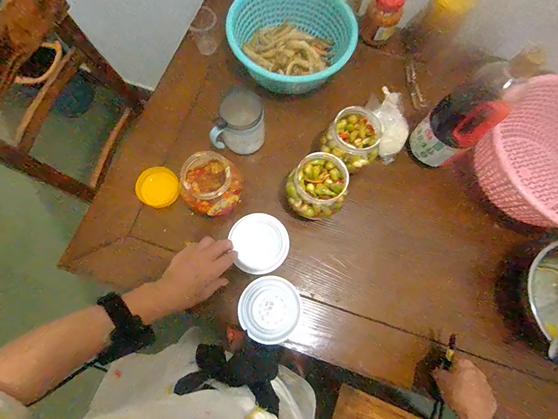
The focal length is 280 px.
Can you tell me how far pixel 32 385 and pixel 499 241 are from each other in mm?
771

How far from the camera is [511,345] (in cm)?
47.4

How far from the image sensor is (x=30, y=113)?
61.6 cm

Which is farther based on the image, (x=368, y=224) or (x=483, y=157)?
(x=368, y=224)

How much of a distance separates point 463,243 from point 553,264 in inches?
6.21

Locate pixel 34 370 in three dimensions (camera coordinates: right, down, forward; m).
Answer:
(-0.256, 0.169, 0.292)

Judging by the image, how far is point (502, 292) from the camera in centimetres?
52.7

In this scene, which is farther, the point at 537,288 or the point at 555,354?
the point at 537,288

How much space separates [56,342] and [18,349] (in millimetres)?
32

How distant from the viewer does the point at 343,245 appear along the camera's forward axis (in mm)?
806

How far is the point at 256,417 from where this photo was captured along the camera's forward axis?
0.272m

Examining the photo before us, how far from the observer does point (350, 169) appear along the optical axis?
0.527 metres

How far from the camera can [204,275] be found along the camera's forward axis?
1.392 ft

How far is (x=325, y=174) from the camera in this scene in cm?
50.6

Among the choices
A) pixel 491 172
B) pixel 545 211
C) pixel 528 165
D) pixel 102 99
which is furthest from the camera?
pixel 102 99

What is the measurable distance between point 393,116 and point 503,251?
0.348 m

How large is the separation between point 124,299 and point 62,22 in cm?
64.0

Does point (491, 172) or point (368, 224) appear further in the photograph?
point (368, 224)

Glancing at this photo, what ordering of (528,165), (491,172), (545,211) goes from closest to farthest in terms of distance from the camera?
(545,211), (491,172), (528,165)

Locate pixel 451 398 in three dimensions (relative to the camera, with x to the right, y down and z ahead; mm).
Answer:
(253, 277, 409)

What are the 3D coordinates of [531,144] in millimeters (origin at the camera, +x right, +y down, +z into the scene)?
(567, -145, 628)

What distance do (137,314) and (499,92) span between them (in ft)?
2.024

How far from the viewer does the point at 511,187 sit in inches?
19.54
